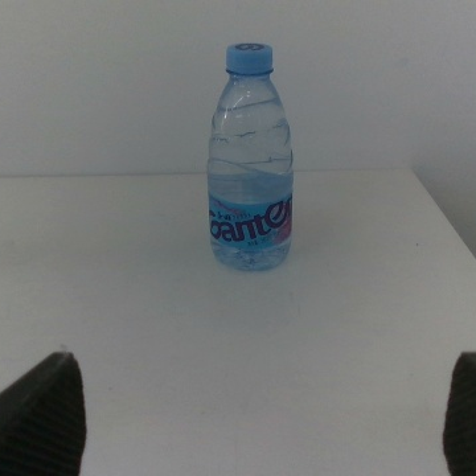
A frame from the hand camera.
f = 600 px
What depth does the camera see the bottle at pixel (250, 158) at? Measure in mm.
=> The depth is 417 millimetres.
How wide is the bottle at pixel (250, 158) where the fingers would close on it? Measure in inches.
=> Somewhere near 2.3 inches.
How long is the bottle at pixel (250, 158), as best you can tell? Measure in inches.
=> Estimated 6.5 inches.
